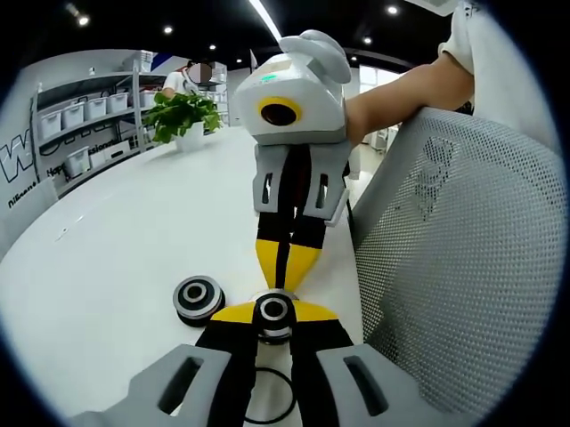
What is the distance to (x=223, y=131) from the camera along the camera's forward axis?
1.37m

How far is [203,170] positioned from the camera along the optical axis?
46.3 centimetres

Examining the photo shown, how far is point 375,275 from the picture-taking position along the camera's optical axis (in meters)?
0.17

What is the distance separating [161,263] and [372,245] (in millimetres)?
242

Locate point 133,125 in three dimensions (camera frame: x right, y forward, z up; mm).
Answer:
(-2145, 1864, 1316)

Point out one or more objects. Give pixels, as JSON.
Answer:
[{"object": "mesh chair", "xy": [445, 249]}]

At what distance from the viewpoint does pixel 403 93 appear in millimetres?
166

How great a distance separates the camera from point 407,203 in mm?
169

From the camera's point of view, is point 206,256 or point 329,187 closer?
point 329,187

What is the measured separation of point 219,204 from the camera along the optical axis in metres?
0.30

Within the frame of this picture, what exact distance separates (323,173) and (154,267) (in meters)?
0.20

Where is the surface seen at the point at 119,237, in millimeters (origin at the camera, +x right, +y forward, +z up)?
(-255, 216, -32)

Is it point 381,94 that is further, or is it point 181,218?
point 181,218

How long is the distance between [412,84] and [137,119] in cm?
267.5

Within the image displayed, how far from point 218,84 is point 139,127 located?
8.608 ft

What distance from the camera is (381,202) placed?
21.0cm

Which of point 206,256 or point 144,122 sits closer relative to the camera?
point 206,256

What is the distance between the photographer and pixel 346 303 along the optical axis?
0.467 feet
